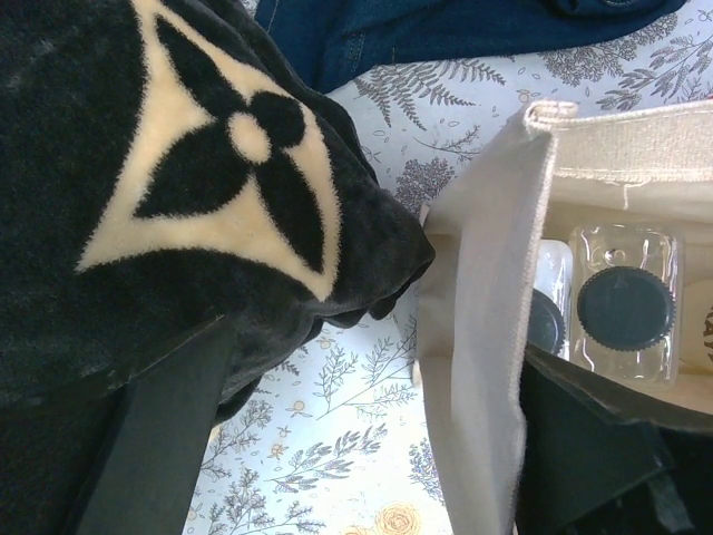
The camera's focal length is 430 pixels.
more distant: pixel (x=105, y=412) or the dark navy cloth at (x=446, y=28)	the dark navy cloth at (x=446, y=28)
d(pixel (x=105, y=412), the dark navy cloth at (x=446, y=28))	13.7 inches
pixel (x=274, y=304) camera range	8.0 inches
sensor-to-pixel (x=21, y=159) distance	5.5 inches
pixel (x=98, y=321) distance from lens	6.3 inches
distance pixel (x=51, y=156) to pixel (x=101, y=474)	4.6 inches
